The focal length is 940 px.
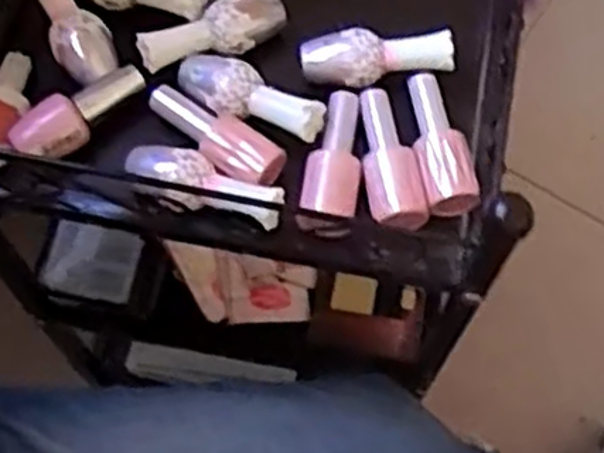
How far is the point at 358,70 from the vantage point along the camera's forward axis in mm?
558

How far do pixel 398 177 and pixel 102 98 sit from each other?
177mm

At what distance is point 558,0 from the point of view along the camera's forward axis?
136.1 centimetres

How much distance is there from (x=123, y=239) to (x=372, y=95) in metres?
0.287

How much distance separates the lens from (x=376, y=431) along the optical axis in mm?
653

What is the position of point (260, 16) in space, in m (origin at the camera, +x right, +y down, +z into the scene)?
(-0.025, -0.130, 0.574)

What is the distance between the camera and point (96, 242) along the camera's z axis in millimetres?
760

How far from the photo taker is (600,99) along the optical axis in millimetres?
1302

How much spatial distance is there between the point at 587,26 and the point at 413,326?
2.357ft

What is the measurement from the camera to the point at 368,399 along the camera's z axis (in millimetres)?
693

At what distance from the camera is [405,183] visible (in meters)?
0.523

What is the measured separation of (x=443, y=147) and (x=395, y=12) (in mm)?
176

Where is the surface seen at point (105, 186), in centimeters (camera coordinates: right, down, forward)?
(-10.9, -2.3, 52.9)

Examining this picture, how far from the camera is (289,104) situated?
0.536 meters

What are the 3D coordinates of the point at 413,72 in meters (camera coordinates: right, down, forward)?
(0.068, -0.093, 0.562)

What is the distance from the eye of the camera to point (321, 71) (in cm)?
56.2

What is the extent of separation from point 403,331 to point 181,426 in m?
0.241

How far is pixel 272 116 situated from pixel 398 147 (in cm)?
7.5
